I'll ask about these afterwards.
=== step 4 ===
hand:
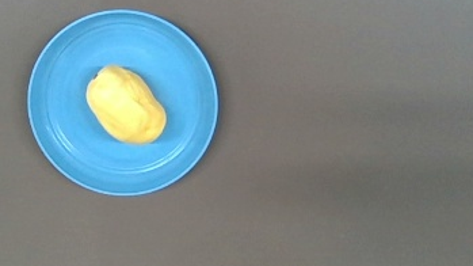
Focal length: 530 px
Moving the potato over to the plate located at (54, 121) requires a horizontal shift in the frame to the left.
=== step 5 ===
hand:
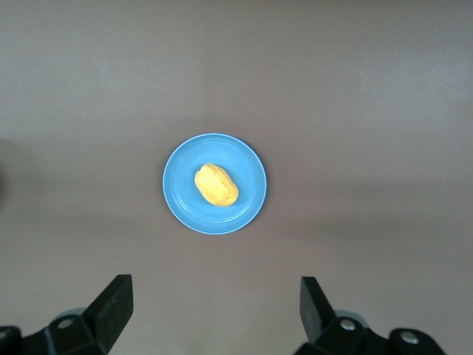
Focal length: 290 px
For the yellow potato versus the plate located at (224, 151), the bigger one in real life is the plate.
